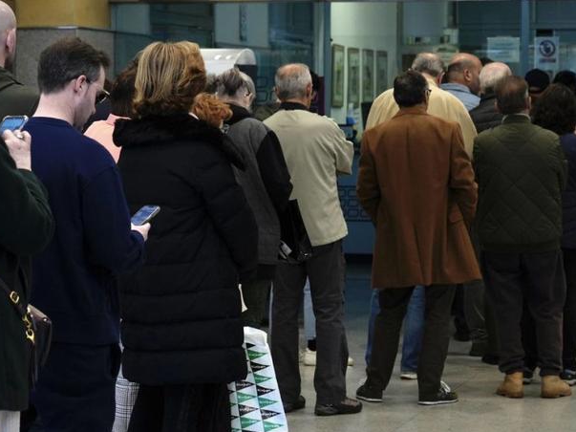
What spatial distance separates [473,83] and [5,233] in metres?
6.68

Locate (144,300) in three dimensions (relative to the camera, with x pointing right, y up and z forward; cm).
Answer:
(-49, -29, 537)

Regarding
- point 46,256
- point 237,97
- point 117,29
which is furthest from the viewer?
point 117,29

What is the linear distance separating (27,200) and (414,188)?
4552 mm

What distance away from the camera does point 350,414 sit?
27.1 ft

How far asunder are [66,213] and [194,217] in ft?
2.51

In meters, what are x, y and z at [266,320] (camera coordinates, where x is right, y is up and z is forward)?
(-0.15, -0.74, 11.14)

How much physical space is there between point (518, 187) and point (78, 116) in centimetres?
418

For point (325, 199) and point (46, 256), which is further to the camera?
point (325, 199)

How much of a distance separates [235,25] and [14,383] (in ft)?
29.6

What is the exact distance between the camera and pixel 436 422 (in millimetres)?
8037

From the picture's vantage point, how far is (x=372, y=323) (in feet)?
30.1

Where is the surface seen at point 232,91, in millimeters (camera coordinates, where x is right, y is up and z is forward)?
(-277, 624, 7907)

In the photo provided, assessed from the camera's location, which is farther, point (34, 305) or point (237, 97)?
point (237, 97)

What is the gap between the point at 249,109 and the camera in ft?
26.7

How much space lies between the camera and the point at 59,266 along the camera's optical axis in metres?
4.70

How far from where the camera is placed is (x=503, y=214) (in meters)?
8.62

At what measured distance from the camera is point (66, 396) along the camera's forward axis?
15.4 ft

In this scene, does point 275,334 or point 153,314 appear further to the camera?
point 275,334

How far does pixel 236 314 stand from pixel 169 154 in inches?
23.7

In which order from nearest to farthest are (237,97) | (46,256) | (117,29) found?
1. (46,256)
2. (237,97)
3. (117,29)

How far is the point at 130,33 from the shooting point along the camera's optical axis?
12815mm

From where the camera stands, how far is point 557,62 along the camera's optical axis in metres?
14.2
